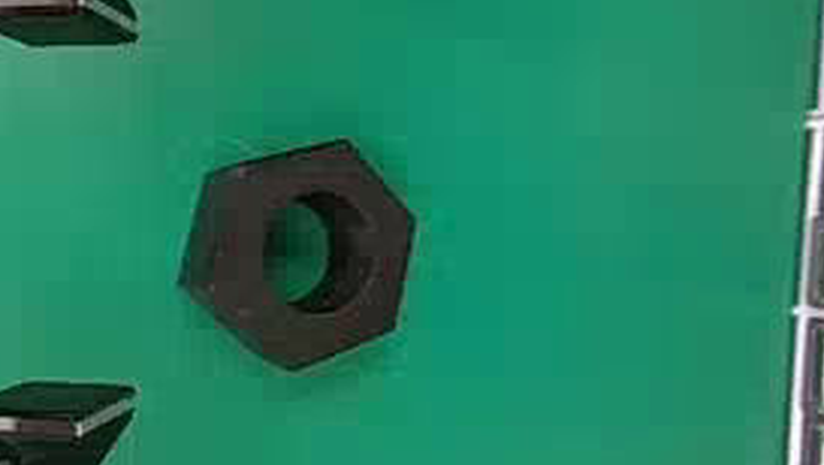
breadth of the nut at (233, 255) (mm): 98
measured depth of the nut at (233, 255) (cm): 25.0
